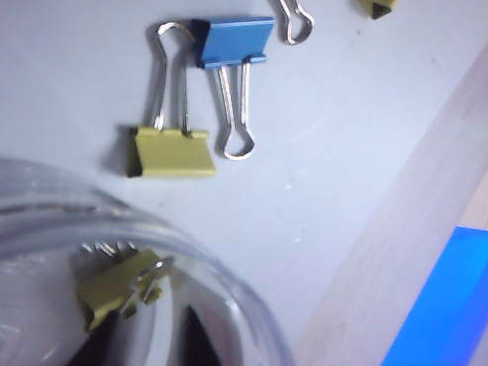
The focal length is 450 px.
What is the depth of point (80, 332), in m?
0.135
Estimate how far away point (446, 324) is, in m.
0.348
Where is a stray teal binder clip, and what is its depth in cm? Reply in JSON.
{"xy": [228, 42], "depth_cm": 14.4}
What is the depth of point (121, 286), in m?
0.134
